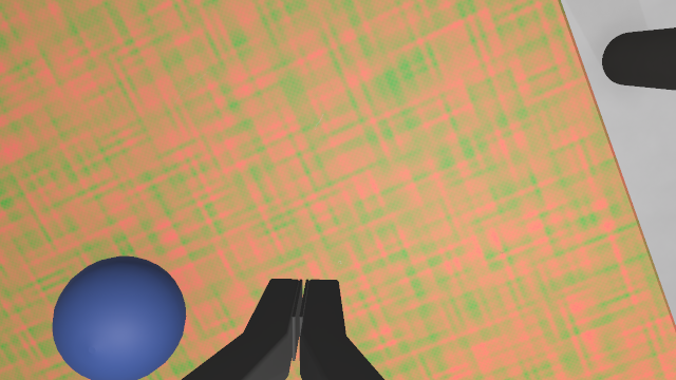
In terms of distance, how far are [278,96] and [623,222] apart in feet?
0.669

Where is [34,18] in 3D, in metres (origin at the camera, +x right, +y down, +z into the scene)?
(-0.163, -0.092, 0.296)

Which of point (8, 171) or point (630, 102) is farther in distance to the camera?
point (630, 102)

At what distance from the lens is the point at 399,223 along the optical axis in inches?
12.34

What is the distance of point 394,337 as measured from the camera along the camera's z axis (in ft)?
1.083

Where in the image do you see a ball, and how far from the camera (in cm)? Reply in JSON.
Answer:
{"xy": [118, 319], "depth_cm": 26.7}

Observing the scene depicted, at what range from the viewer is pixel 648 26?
943 mm

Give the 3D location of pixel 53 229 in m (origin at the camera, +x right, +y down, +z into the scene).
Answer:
(-0.168, 0.023, 0.324)

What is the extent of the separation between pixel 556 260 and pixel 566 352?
0.193 ft

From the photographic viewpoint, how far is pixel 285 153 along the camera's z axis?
1.008 ft

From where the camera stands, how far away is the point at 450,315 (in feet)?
1.066

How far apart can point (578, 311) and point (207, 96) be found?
245 millimetres

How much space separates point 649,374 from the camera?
328 millimetres

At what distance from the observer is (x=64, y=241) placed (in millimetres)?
325

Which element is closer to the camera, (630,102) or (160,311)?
(160,311)

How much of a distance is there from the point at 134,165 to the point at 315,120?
106mm

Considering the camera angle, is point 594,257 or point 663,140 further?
point 663,140

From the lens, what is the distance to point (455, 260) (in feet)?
1.040
